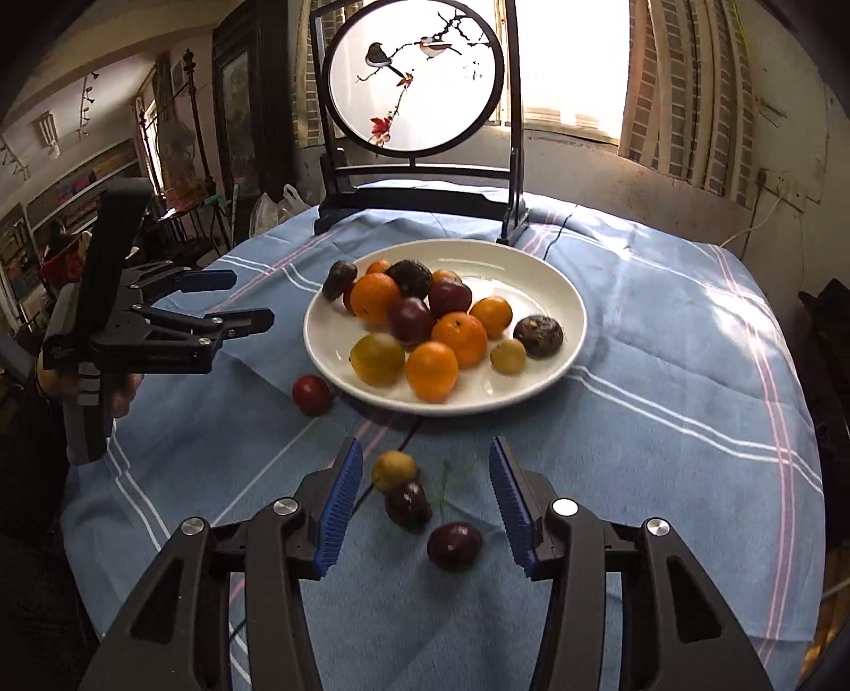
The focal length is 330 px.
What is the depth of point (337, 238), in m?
0.474
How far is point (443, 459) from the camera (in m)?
0.209
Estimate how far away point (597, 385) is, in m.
0.246
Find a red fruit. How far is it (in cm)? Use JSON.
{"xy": [312, 395], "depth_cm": 23.5}
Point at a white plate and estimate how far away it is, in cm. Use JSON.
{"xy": [537, 287], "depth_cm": 32.4}
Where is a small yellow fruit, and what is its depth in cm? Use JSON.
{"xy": [393, 468], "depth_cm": 18.4}
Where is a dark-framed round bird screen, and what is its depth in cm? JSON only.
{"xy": [416, 98], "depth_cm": 37.5}
